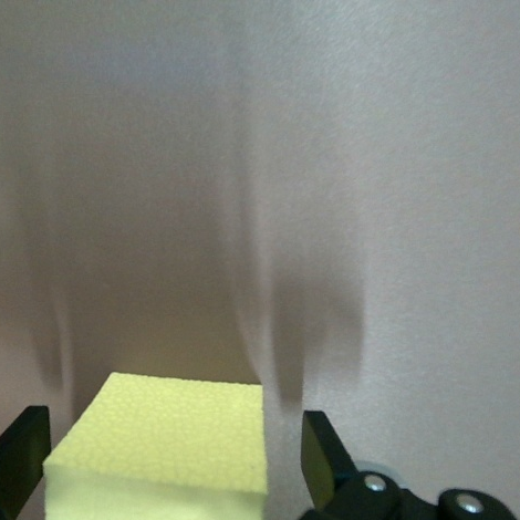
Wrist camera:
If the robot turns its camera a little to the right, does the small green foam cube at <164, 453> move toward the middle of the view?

No

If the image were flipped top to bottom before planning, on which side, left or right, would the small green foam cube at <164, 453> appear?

Left

